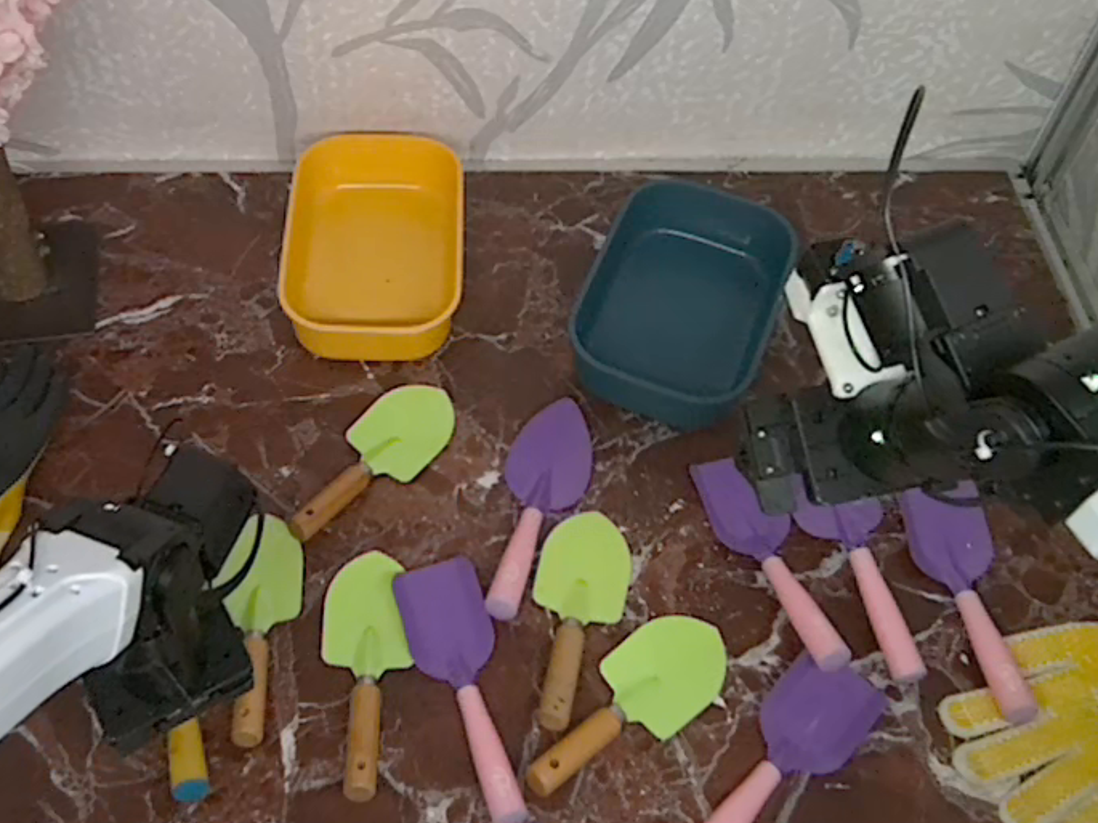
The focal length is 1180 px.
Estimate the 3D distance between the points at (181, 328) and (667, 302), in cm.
45.8
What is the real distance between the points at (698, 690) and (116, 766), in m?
0.432
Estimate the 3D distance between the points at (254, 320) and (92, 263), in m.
0.180
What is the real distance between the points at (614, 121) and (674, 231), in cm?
14.9
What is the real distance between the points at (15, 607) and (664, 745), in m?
0.514
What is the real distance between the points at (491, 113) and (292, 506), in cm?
46.8
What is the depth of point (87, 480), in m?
1.006
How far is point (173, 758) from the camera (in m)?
0.830
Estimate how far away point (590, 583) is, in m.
0.938
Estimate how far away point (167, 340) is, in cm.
110.1
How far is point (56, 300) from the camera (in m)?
1.125
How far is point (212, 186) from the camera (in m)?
1.227
